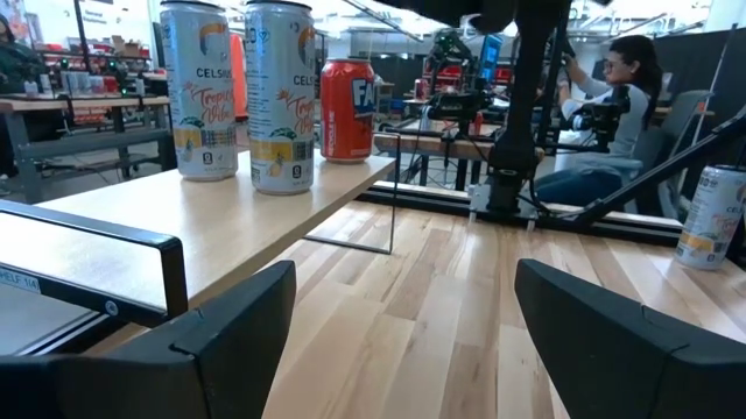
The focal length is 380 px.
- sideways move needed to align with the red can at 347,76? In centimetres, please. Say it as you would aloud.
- left: four centimetres
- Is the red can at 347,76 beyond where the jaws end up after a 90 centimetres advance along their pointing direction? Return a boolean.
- false
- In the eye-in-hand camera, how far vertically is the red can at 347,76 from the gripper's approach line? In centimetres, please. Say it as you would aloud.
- up: five centimetres
